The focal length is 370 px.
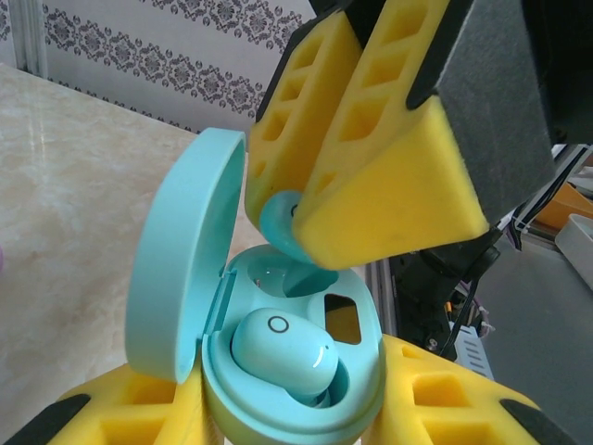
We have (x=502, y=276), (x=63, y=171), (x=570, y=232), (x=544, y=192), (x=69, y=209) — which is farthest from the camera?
(x=570, y=232)

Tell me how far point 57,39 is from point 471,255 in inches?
31.98

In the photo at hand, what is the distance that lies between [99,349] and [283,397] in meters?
0.303

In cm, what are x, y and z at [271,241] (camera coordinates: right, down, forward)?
(-0.5, 0.4, 9.1)

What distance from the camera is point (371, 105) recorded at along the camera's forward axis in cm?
7.7

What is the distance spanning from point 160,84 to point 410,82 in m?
0.746

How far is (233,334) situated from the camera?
7.5 cm

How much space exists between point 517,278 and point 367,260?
2.173 feet

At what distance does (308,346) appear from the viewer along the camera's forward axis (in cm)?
6.8

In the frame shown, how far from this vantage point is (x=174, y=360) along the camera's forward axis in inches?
2.37

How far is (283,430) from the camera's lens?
6.2 cm

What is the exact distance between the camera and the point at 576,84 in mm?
92

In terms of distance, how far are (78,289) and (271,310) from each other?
0.341m

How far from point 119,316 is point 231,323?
30.8 centimetres

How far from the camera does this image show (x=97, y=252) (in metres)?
0.391

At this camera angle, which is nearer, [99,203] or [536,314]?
[99,203]

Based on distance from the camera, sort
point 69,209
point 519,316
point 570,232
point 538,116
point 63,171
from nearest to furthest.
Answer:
point 538,116, point 69,209, point 63,171, point 519,316, point 570,232

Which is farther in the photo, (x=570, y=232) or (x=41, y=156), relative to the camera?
(x=570, y=232)

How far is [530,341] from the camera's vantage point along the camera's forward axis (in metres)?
0.501

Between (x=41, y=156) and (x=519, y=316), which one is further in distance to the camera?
(x=519, y=316)

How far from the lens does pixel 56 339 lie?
0.999 ft

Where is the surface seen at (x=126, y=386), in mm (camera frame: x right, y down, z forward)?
(-30, 29, 65)

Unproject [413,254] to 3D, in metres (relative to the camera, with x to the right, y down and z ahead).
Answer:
(0.167, 0.039, 0.493)
